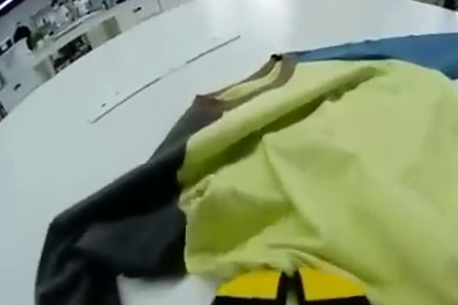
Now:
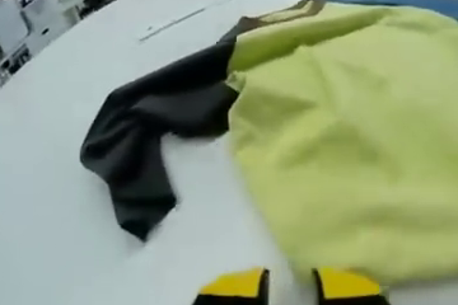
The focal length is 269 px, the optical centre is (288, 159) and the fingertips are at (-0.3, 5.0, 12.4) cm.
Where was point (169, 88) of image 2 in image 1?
[117, 213]
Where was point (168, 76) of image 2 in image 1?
[113, 198]
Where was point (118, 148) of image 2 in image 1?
[73, 301]
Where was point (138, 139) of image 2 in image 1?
[91, 289]
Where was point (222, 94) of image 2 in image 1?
[174, 220]
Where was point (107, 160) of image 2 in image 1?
out of view
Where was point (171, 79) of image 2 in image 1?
[116, 201]
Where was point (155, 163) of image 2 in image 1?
out of view
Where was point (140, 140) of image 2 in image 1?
[94, 291]
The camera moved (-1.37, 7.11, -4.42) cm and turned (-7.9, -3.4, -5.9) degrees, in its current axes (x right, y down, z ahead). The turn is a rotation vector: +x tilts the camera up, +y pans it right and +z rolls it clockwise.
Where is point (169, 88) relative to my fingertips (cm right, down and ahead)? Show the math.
Same point in image 1: (117, 213)
Lens distortion: too large to triangulate
Estimated depth ~ 23.5 cm
Right of the camera ~ -11.4 cm
Down from the camera ~ -6.8 cm
From the fingertips = (right, down, depth) - fingertips = (-11.4, -6.8, 23.5) - (-0.3, 5.0, 12.4) = (-11.1, -11.8, 11.1) cm
Between the fingers? no
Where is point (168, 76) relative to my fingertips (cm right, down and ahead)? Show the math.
Same point in image 1: (113, 198)
Lens distortion: too large to triangulate
Estimated depth ~ 23.1 cm
Right of the camera ~ -11.4 cm
Down from the camera ~ -7.9 cm
From the fingertips = (right, down, depth) - fingertips = (-11.4, -7.9, 23.1) - (-0.3, 5.0, 12.4) = (-11.1, -12.9, 10.7) cm
Between the fingers? no
